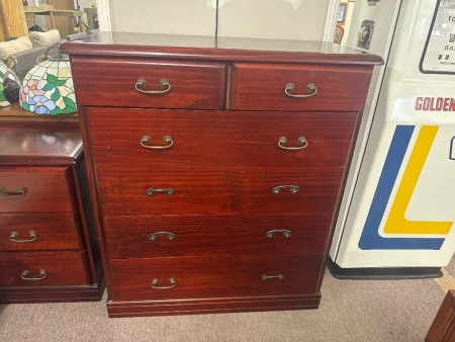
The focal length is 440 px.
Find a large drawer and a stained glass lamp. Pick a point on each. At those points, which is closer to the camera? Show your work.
Large drawer: at (219, 137), depth ≈ 156.4 cm
Stained glass lamp: at (49, 87), depth ≈ 190.5 cm
Comparison: 156.4 < 190.5
Closer: large drawer
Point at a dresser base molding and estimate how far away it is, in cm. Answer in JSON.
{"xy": [212, 306], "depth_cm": 194.7}
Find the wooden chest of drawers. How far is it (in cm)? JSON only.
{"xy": [216, 167], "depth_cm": 161.5}
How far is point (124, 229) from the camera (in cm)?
170.2
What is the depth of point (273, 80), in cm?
149.1
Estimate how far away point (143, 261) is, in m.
1.79
